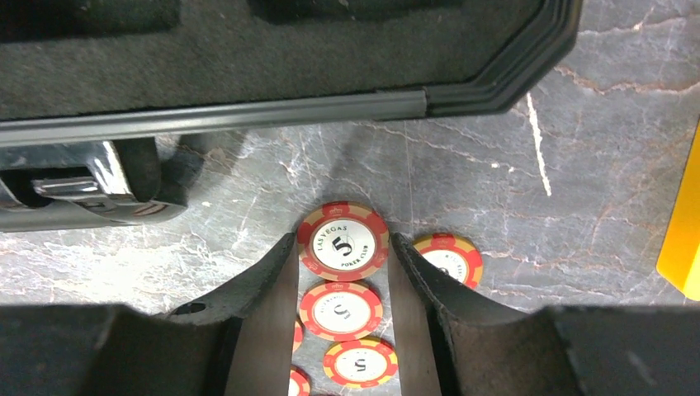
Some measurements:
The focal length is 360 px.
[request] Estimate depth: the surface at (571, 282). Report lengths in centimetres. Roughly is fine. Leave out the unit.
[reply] 17
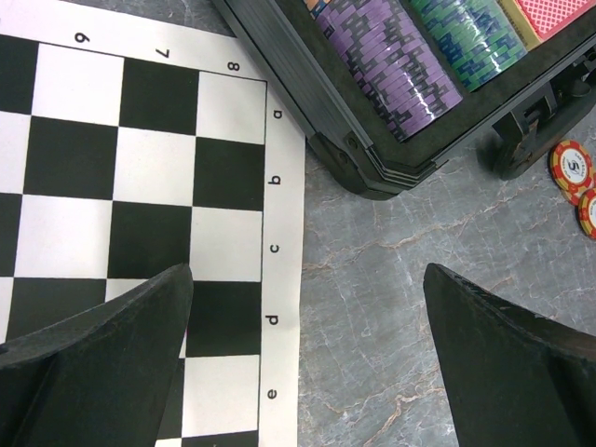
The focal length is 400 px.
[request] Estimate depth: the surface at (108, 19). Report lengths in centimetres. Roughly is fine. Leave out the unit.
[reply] 21
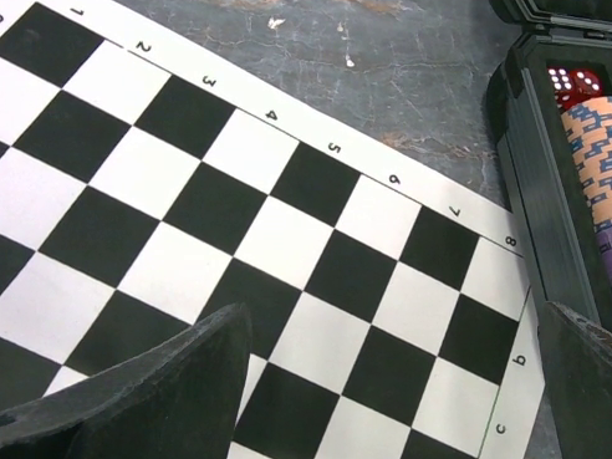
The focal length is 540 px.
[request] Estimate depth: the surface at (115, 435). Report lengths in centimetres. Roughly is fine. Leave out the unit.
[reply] 8
